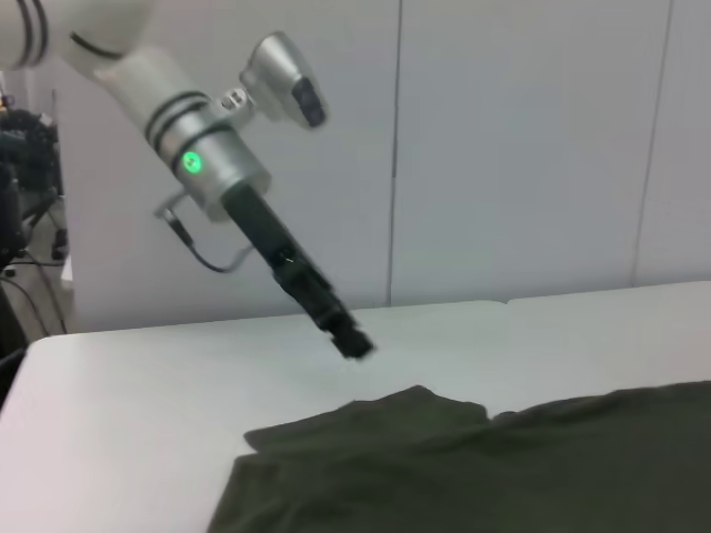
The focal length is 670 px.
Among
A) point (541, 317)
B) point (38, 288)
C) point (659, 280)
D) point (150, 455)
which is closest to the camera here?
point (150, 455)

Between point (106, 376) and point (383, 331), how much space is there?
0.314 metres

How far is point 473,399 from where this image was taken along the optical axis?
646 mm

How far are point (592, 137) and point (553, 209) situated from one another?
11.2 centimetres

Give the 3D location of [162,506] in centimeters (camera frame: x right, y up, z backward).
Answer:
(-14.3, -17.1, -48.8)

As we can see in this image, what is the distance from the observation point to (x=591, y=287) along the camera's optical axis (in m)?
1.017

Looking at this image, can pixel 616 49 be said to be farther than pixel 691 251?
No

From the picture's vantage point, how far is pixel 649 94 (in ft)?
3.123

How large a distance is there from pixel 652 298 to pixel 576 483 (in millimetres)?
529

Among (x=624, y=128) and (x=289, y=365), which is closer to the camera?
(x=289, y=365)

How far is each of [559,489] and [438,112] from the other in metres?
0.523

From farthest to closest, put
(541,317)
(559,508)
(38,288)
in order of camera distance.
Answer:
(38,288)
(541,317)
(559,508)

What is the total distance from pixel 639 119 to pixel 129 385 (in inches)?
29.90

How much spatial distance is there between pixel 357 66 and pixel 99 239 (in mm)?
376

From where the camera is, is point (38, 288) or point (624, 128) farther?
point (38, 288)

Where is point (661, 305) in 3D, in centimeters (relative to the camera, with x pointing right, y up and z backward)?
(40.7, -4.9, -92.3)

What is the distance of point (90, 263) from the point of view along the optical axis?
0.826m

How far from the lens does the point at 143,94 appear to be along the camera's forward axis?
531mm

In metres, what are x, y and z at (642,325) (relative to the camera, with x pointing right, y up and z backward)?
(0.351, -0.070, -0.848)

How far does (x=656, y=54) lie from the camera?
0.937 m

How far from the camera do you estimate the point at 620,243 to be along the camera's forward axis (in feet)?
3.315

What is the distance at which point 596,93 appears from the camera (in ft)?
3.044

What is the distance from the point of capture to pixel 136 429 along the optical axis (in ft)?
1.948
